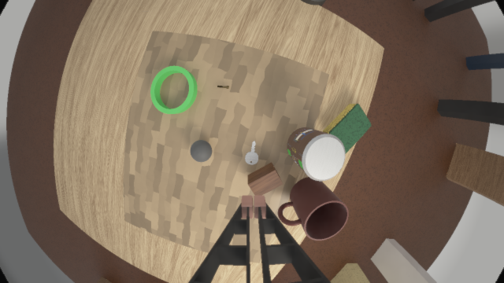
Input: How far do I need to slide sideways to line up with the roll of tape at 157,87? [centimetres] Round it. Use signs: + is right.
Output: -19
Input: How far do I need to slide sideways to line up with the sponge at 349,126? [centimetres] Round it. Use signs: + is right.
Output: +20
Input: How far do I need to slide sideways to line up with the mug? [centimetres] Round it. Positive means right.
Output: +15
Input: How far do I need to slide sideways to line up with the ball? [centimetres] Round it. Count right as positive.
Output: -9
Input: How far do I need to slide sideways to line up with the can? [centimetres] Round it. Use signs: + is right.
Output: +10
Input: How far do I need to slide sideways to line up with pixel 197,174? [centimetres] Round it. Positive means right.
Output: -11
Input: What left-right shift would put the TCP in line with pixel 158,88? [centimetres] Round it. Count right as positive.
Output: -19
